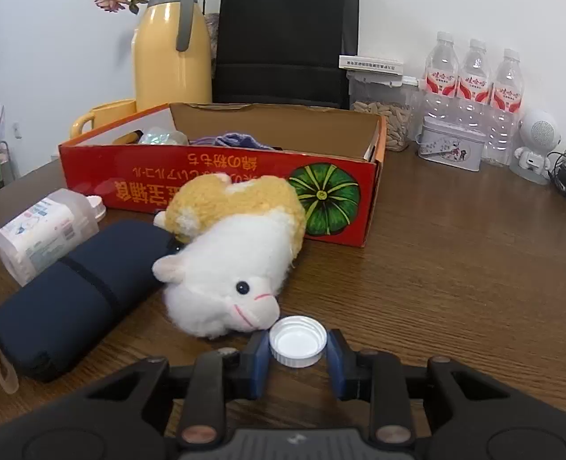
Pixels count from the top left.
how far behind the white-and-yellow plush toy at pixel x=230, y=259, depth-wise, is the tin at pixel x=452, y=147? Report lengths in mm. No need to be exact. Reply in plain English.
Subtracting the depth of the white-and-yellow plush toy at pixel x=230, y=259 from that of the tin at pixel x=452, y=147 gives 297 mm.
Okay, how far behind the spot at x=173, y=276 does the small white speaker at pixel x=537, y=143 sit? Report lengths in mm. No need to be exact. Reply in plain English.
From the camera, the small white speaker at pixel x=537, y=143 is more distant than the spot at x=173, y=276 by 289 mm.
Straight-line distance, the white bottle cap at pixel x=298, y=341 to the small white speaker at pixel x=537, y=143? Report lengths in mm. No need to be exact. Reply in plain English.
The real-world distance between the white bottle cap at pixel x=298, y=341 and the small white speaker at pixel x=537, y=143 is approximately 575 mm.
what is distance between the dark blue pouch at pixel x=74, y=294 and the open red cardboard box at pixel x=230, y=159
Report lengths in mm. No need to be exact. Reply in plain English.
The segment joining the dark blue pouch at pixel x=74, y=294 and the open red cardboard box at pixel x=230, y=159 has a length of 147 mm.
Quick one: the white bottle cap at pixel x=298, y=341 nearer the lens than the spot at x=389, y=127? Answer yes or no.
Yes.
